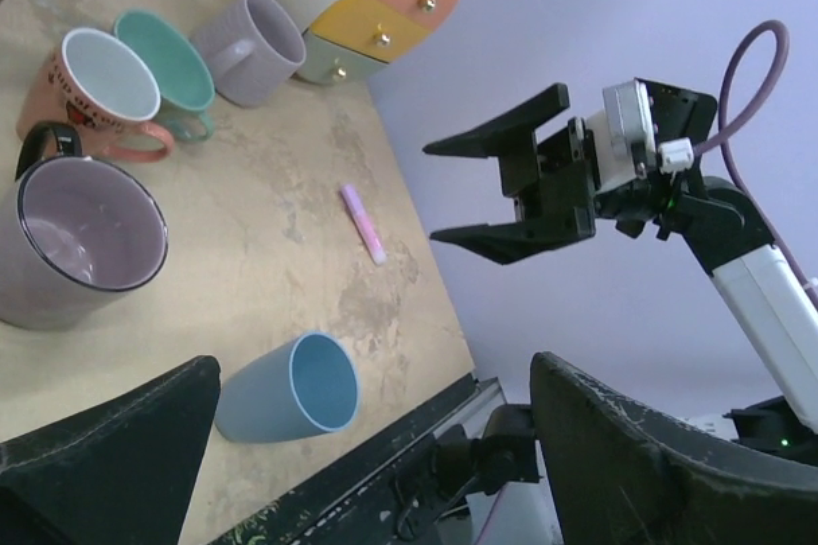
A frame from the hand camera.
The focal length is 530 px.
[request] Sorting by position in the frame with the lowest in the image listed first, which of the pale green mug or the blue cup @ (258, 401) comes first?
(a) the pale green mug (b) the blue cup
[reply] (b) the blue cup
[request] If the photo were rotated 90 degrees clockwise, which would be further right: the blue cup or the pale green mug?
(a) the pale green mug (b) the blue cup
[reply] (a) the pale green mug
